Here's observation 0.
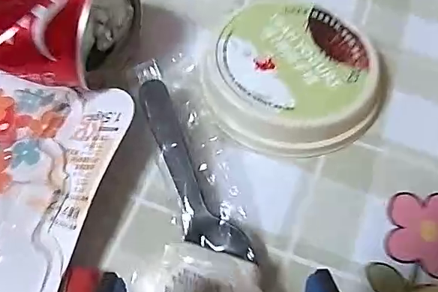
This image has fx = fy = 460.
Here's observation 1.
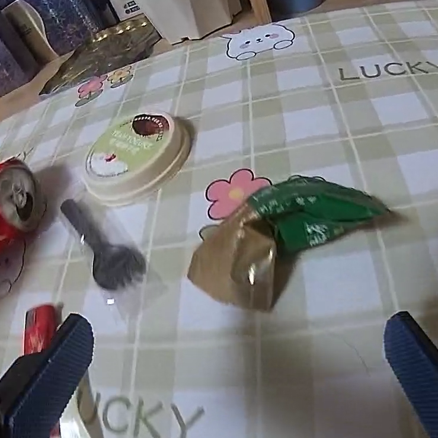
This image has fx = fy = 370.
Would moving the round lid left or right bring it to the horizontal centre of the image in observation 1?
right
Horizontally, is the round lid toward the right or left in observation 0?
right
